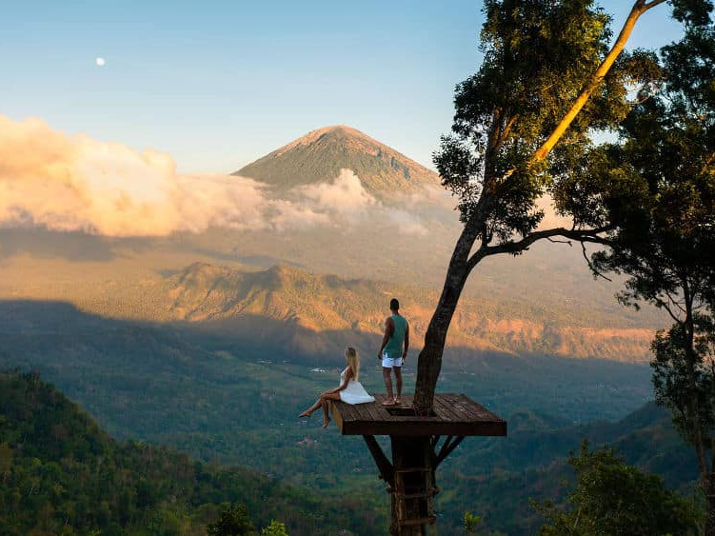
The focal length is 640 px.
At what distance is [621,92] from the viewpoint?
14242 mm

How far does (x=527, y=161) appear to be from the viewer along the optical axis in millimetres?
12204

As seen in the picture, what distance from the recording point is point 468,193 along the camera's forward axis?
13.9 m

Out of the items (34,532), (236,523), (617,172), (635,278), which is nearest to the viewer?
(617,172)

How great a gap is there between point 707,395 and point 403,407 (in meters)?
11.6

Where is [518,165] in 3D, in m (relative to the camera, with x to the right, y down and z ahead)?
(3.06, -1.96, 12.25)

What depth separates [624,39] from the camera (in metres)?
13.4

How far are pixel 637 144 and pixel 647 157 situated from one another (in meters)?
0.35

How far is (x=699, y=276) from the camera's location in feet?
49.1

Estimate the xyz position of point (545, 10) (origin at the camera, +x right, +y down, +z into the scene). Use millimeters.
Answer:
(3755, -5156, 12920)

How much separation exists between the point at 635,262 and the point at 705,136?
3.03m

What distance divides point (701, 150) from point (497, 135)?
410 centimetres

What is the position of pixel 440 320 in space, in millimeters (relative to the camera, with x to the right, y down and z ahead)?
(1604, 1018, 12438)

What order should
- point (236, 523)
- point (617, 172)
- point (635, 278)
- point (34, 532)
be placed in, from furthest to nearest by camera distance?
point (34, 532) → point (236, 523) → point (635, 278) → point (617, 172)

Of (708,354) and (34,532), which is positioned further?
(34,532)

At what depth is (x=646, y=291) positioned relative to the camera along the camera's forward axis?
16292 millimetres

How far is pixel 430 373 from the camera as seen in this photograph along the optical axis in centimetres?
1228

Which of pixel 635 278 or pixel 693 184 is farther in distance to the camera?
pixel 635 278

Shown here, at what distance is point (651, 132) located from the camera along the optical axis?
14.0 metres

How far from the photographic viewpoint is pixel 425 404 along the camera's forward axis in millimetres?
12152

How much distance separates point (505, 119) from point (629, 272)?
16.7 feet

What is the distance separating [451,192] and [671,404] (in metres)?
10.8

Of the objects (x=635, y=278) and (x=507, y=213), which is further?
(x=635, y=278)
